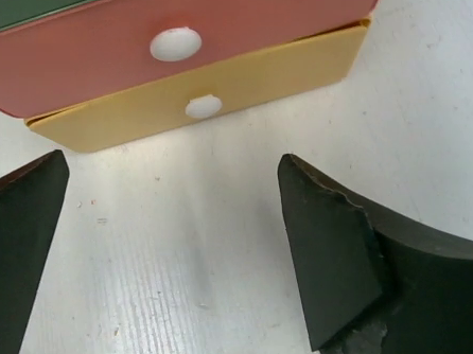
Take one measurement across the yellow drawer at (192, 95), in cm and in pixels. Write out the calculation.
True span ≈ 18.0 cm
Opposite edges: (48, 137), (358, 49)
Apparent span = √((358 - 48)² + (137 - 49)²) = 322 px
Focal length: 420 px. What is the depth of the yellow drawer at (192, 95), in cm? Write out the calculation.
Distance = focal length · true span / apparent span = 420 · 18.0 / 322 = 23.5 cm
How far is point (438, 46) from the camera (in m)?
0.264
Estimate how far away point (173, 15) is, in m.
0.159
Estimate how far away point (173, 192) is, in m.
0.266
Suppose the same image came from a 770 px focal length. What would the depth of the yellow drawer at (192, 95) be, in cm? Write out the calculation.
Distance = focal length · true span / apparent span = 770 · 18.0 / 322 = 43.0 cm
